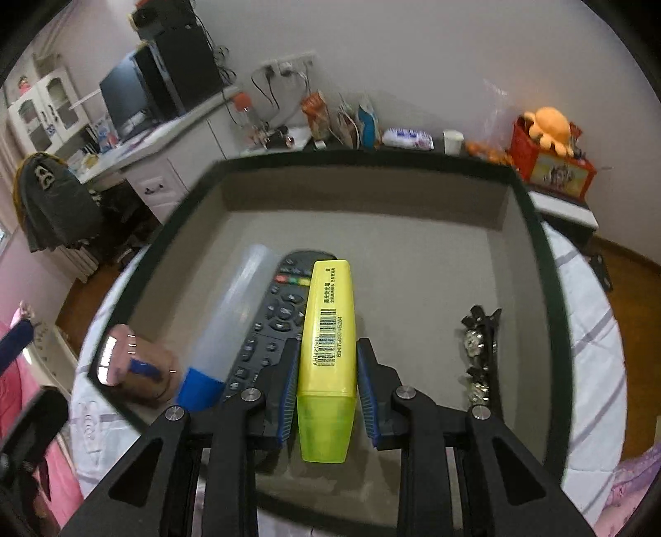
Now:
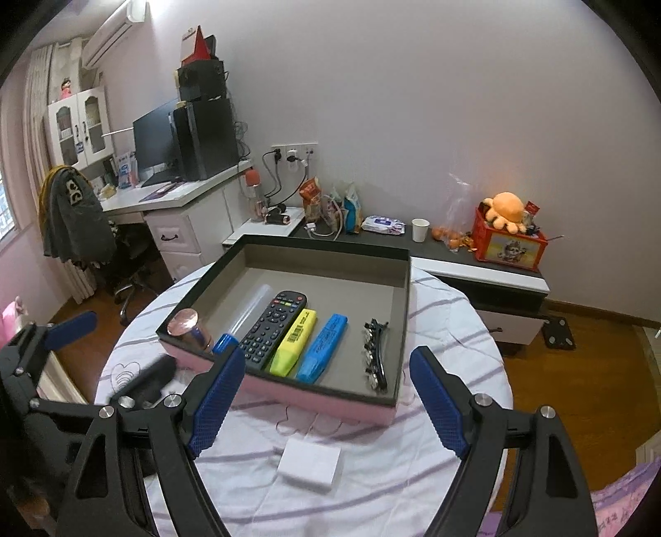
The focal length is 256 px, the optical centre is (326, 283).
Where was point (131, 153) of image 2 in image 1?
[107, 115]
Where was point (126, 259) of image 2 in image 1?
[117, 224]
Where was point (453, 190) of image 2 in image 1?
[488, 101]
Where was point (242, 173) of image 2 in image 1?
[230, 100]
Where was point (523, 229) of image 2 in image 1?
[571, 153]
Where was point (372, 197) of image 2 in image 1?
[389, 107]
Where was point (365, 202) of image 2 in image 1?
[382, 114]
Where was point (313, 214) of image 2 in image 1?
[322, 131]
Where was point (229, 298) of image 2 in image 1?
[201, 275]
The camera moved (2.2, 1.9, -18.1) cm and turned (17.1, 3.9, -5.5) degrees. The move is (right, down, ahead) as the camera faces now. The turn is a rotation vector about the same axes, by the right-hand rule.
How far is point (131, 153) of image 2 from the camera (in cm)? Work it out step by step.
In image 1: (107, 115)
Lens distortion: too large to triangulate
Estimated depth ≈ 137.0 cm
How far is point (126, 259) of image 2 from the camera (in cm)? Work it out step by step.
In image 1: (117, 224)
Lens distortion: too large to triangulate
Estimated depth ≈ 115.2 cm
